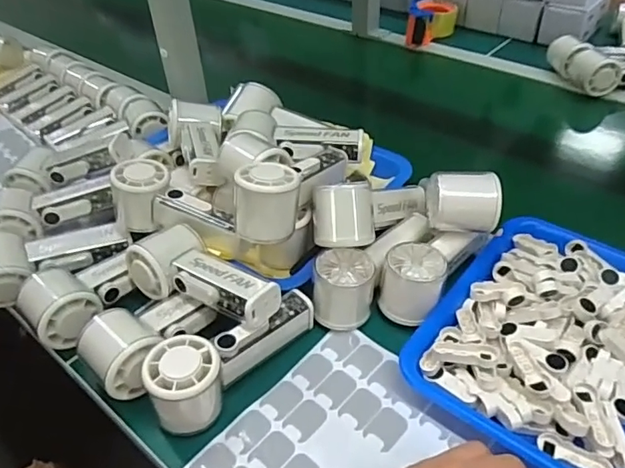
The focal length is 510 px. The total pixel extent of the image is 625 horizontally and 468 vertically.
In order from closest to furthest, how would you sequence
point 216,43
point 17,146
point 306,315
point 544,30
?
point 306,315 → point 17,146 → point 544,30 → point 216,43

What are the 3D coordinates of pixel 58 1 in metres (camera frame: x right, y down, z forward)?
(-0.962, -0.881, 1.923)

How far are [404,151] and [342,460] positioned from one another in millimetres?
789

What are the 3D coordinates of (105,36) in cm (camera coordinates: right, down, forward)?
(-83.4, -79.7, 204.3)

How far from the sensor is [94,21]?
2.008 m

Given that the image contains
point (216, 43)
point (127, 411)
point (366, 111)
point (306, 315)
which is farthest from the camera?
point (216, 43)

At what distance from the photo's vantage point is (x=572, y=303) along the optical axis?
1.460 feet

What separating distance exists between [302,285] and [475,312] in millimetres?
159

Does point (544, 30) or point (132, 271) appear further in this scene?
point (544, 30)

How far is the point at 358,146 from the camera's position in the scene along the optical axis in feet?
1.835

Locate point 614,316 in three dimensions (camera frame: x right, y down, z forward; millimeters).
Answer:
(262, 72, 441)

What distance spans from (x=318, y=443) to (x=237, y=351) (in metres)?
0.097

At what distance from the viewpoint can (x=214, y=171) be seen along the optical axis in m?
0.531

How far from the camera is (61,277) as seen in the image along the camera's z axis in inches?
19.06

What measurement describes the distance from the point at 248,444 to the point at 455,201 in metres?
0.273

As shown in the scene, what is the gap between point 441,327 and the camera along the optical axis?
1.469ft

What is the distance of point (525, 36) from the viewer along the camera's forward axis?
3.167ft

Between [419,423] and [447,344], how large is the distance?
0.222 ft

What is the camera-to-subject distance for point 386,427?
0.402 metres

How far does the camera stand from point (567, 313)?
1.454 ft

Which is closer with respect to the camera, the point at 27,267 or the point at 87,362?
the point at 87,362

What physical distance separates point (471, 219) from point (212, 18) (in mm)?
1419

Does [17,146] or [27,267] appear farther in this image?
[17,146]
